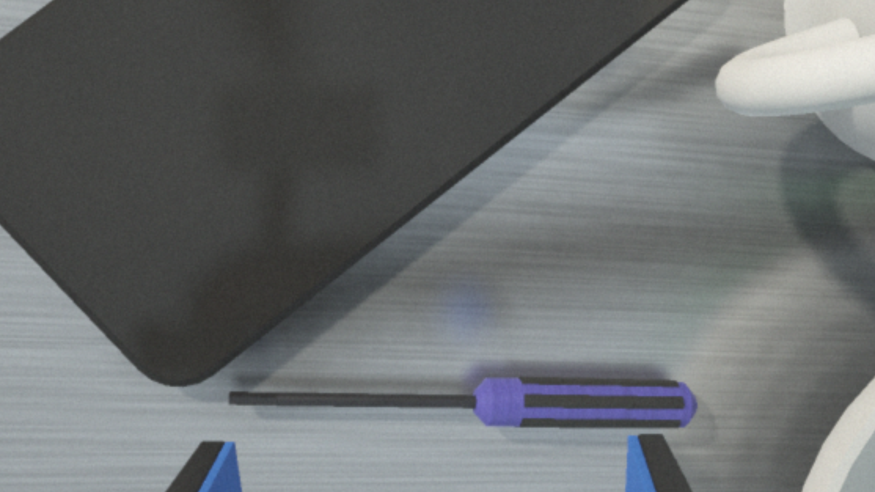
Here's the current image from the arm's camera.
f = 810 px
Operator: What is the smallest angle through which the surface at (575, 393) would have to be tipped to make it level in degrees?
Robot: ~51 degrees.
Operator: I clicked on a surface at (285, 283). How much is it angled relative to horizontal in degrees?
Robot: ~0 degrees.
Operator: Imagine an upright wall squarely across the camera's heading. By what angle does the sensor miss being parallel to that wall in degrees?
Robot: ~78 degrees.
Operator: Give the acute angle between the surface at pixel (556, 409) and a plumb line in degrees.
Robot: ~83 degrees.
